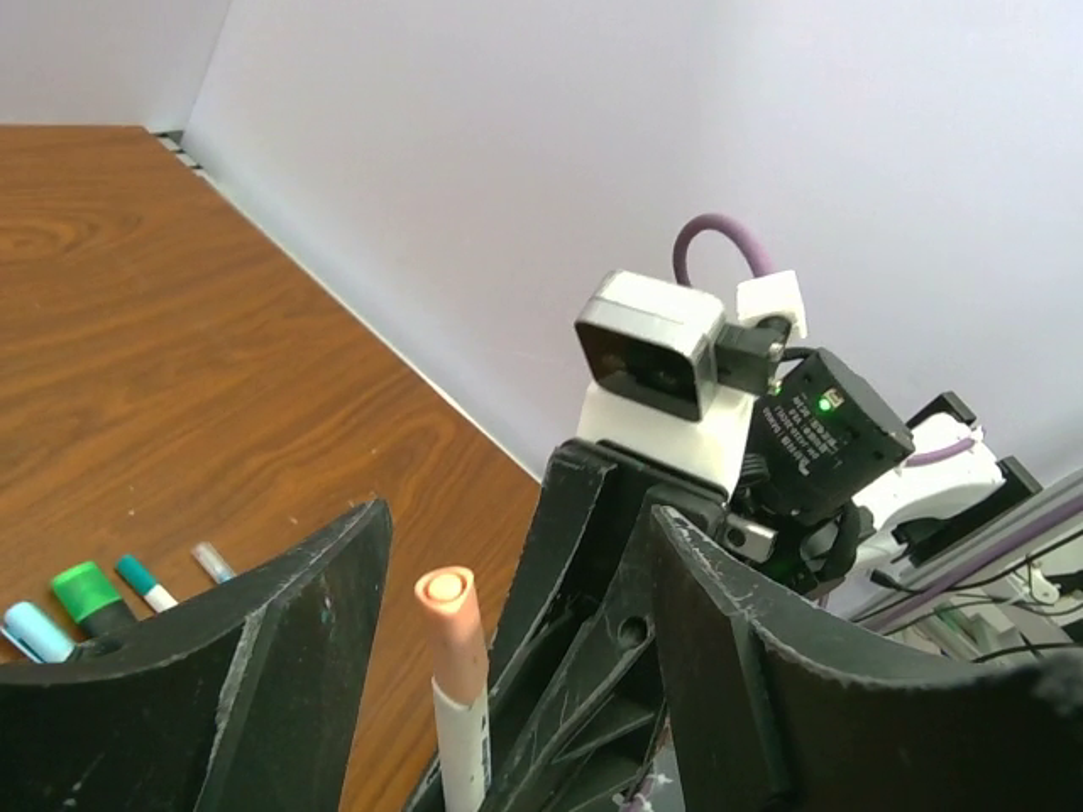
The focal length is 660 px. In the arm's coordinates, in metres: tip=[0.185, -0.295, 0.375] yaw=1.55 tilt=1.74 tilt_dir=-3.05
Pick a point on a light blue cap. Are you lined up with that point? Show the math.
Light blue cap: at (27, 626)
Going straight down, the gripper lands: below the image
Gap right in the image ≈ -0.117 m
Gap up in the image ≈ 0.124 m
Image right, in the arm's axes = (cos(yaw), sin(yaw)) = (cos(1.55), sin(1.55)) = (0.021, 1.000)
Image up, in the arm's axes = (-sin(yaw), cos(yaw)) = (-1.000, 0.021)
Move = gap right * image right + gap up * image up = -0.117 * (0.021, 1.000) + 0.124 * (-1.000, 0.021) = (-0.126, -0.114) m
Goal = tip + move = (0.185, -0.295) + (-0.126, -0.114) = (0.059, -0.409) m
Distance to move = sqrt((-0.126)^2 + (-0.114)^2) = 0.170 m
Lined up (within 0.02 m)? 0.170 >= 0.02, so no
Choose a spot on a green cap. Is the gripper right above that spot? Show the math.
Green cap: at (85, 591)
Going straight down, the gripper lands: below the image
Gap right in the image ≈ -0.103 m
Gap up in the image ≈ 0.156 m
Image right, in the arm's axes = (cos(yaw), sin(yaw)) = (cos(1.55), sin(1.55)) = (0.021, 1.000)
Image up, in the arm's axes = (-sin(yaw), cos(yaw)) = (-1.000, 0.021)
Move = gap right * image right + gap up * image up = -0.103 * (0.021, 1.000) + 0.156 * (-1.000, 0.021) = (-0.158, -0.100) m
Goal = tip + move = (0.185, -0.295) + (-0.158, -0.100) = (0.027, -0.395) m
Distance to move = sqrt((-0.158)^2 + (-0.100)^2) = 0.187 m
Lined up (within 0.02 m)? 0.187 >= 0.02, so no
